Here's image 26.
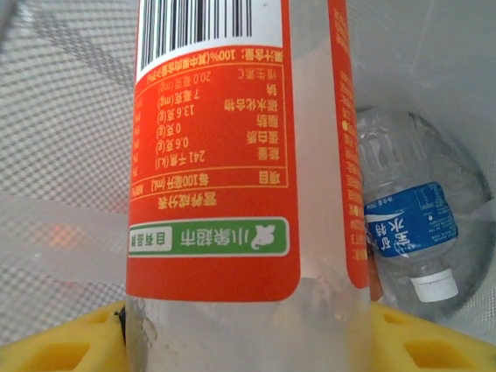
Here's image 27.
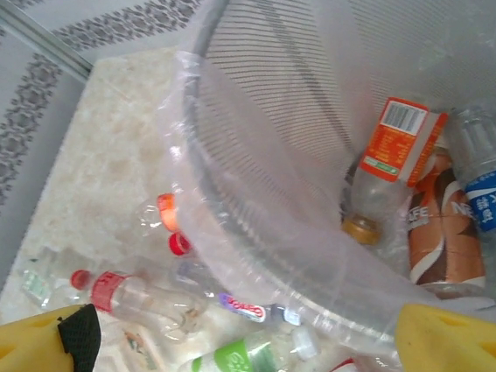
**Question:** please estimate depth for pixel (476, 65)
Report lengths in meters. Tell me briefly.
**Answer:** Maybe 0.285 meters.

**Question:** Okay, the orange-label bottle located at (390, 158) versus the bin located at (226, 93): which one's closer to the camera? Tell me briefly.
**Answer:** The nearer one is the bin.

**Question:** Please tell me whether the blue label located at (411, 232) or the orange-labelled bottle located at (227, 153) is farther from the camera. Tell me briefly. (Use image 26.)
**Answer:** The farther one is the blue label.

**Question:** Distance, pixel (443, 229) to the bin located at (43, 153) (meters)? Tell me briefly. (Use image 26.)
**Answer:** About 0.265 meters.

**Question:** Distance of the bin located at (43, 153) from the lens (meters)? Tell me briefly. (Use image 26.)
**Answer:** Roughly 0.135 meters.

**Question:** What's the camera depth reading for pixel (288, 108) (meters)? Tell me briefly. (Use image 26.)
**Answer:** It's roughly 0.068 meters from the lens.

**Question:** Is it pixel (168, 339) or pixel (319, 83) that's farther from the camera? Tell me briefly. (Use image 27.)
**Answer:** It's pixel (168, 339).

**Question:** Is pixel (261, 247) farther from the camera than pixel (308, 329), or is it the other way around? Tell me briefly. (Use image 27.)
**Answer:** It's pixel (308, 329).

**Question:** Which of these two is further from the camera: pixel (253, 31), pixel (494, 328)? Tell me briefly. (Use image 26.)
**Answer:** It would be pixel (494, 328).

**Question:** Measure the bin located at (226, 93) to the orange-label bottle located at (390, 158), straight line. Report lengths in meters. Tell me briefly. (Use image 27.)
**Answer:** Roughly 0.200 meters.

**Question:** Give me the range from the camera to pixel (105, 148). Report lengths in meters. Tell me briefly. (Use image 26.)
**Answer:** Maybe 0.163 meters.

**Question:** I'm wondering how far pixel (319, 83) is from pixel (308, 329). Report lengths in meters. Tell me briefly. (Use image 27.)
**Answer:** Looks like 0.243 meters.

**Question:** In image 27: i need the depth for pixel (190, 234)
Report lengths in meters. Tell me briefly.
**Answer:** It's 0.166 meters away.

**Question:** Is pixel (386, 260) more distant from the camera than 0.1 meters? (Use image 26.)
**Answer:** yes

